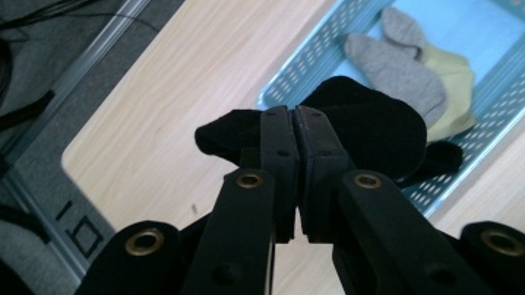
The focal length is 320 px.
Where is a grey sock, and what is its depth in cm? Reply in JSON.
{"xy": [401, 78], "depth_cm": 36.3}
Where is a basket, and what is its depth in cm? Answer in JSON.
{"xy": [497, 19], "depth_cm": 38.1}
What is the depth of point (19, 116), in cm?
124.2
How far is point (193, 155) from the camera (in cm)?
45.1
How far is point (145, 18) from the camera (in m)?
1.227
